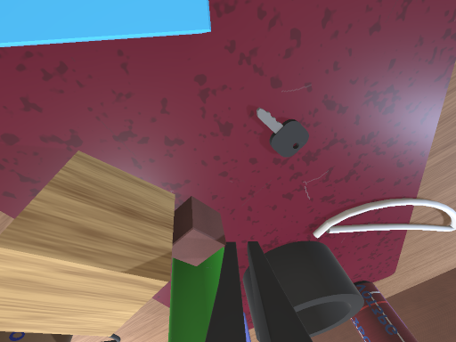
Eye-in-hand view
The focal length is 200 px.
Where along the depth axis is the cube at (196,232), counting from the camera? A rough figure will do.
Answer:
11 cm.
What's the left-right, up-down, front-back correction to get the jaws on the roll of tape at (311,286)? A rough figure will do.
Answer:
6 cm right, 4 cm down, 1 cm forward.
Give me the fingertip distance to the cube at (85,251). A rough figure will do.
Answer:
9 cm.
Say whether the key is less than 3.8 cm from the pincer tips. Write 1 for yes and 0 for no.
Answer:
0
